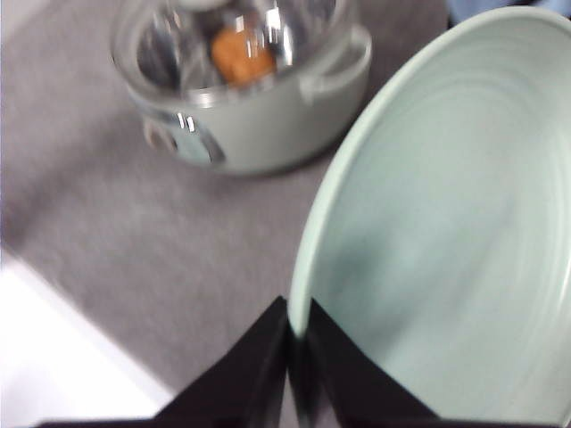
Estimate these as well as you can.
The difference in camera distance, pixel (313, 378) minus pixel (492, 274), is -0.092 metres.
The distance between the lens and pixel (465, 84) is 0.144 metres.
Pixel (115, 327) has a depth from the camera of 0.408 metres.
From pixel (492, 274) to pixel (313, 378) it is 0.126 metres.
